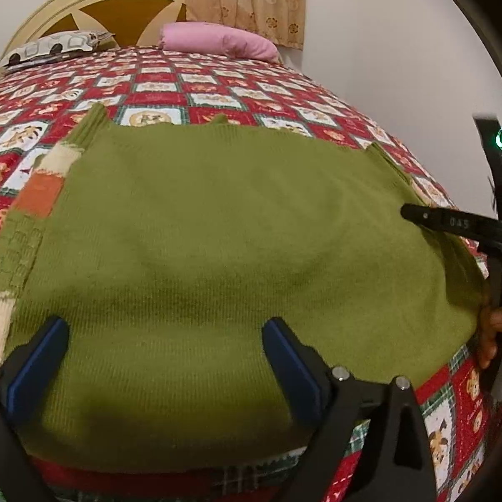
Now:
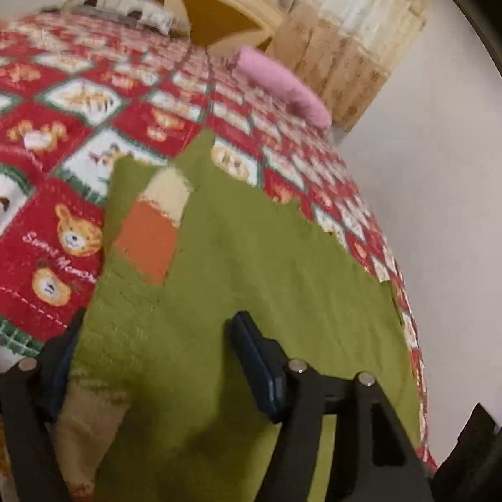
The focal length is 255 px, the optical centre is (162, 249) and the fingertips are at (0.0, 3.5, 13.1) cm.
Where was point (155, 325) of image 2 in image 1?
[43, 243]
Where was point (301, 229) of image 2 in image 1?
[222, 136]
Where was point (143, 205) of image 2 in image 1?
[34, 175]
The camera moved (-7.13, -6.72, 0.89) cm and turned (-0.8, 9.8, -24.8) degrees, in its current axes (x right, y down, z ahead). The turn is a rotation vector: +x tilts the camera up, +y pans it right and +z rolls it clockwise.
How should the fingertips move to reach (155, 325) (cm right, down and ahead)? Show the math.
Match in image 1: (43, 243)
Lens distortion: too large to triangulate
Estimated depth: about 10.3 cm
Right of the camera = (x - centre x) * depth / focal length = (155 - 162) * 10.3 / 255 = -0.3 cm
Down from the camera = (y - centre y) * depth / focal length = (325 - 249) * 10.3 / 255 = 3.1 cm
From the fingertips = (right, down, depth) - fingertips = (-0.3, 3.1, 10.3) - (0.0, 3.5, 13.1) = (-0.3, -0.4, -2.8) cm
Between the fingers? maybe
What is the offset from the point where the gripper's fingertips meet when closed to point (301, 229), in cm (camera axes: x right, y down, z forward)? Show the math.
Match in image 1: (222, 136)
Lens distortion: too large to triangulate
Estimated depth: about 22.8 cm
Right of the camera: about 14.0 cm
Down from the camera: about -2.0 cm
From the fingertips = (right, down, depth) - fingertips = (14.0, -2.0, 22.8) - (0.0, 3.5, 13.1) = (14.0, -5.5, 9.7) cm
Between the fingers? no
